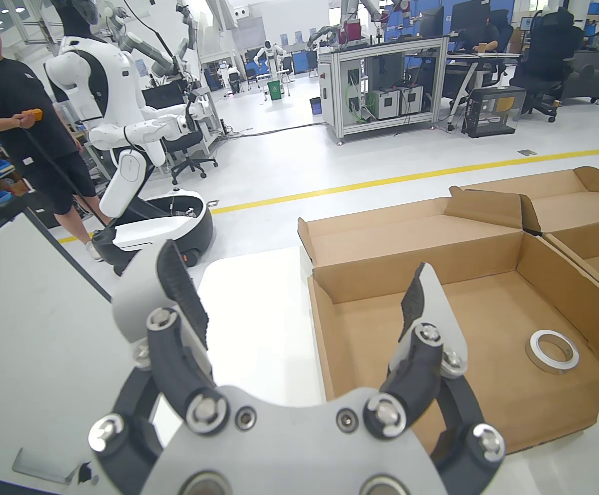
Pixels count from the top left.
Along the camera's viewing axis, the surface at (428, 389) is 7 cm out.
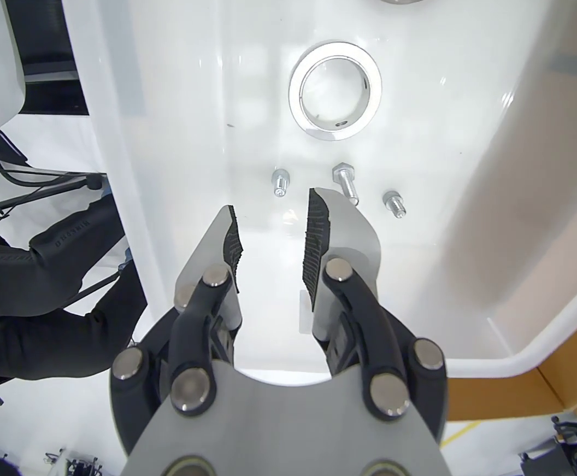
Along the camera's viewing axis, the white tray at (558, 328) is 12 cm out.
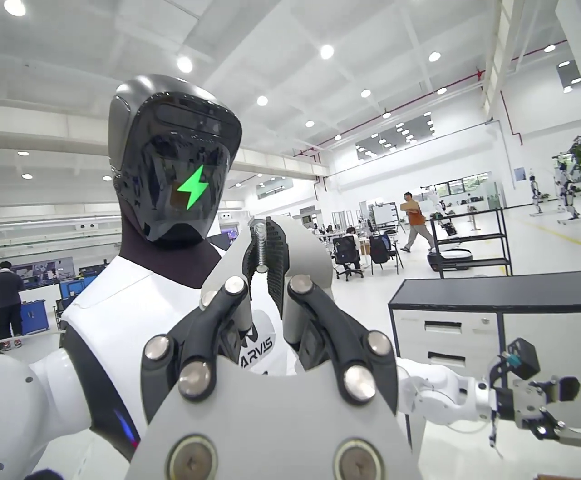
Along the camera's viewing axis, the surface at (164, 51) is 344 cm out.
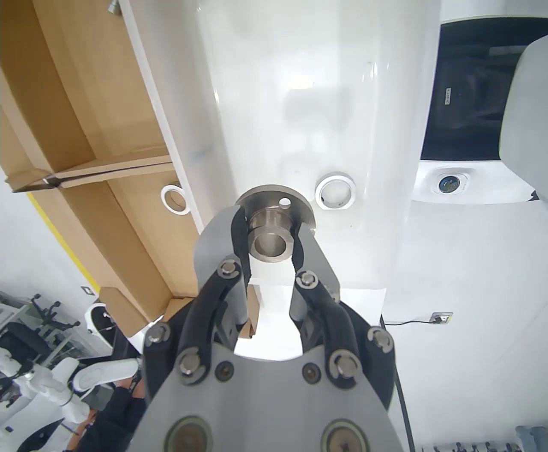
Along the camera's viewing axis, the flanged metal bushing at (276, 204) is 12 cm out.
